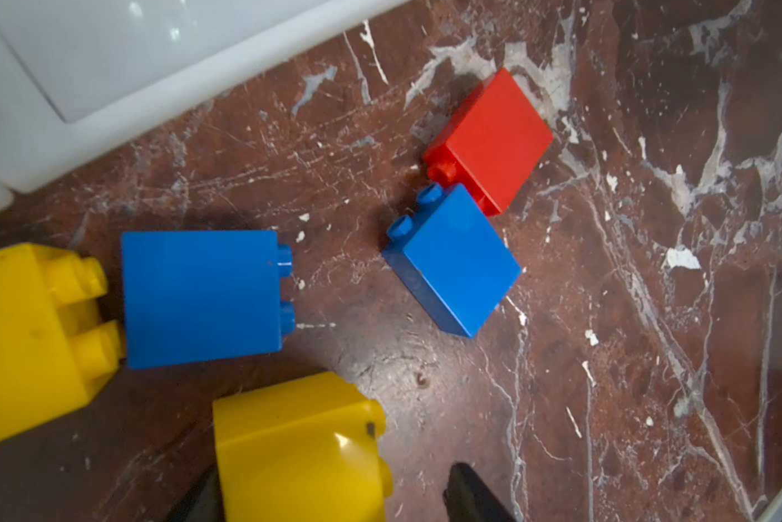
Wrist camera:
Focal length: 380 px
State which way the small square blue plastic brick seen at (205, 308) must move sideways for it to be horizontally centred in the photo.
Right
In the camera frame, which vertical direction should the end effector take to move toward the small square blue plastic brick seen at (205, 308): up or down?
Up
Moving forward 4.1 cm, would the gripper's fingertips go farther than the small square blue plastic brick seen at (205, 308)? (yes/no)
Yes
